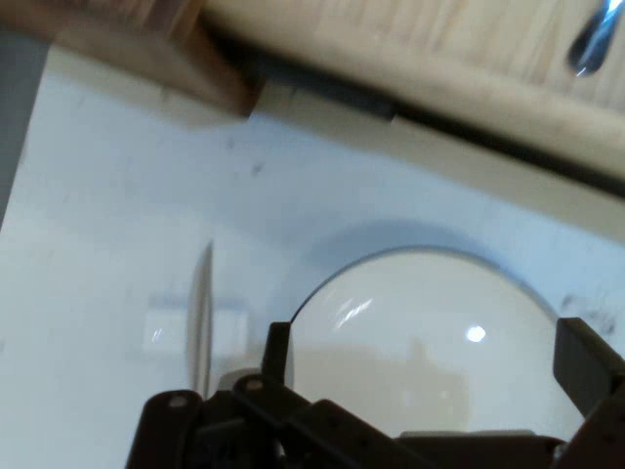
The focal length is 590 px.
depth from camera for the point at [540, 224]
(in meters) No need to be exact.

0.38 m

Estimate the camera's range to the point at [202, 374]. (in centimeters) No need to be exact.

40 cm

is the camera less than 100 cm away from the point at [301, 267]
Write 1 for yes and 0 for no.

1

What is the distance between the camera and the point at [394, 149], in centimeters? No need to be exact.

40 cm

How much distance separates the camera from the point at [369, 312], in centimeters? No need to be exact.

37 cm

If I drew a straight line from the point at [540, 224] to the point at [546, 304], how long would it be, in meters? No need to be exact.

0.05 m

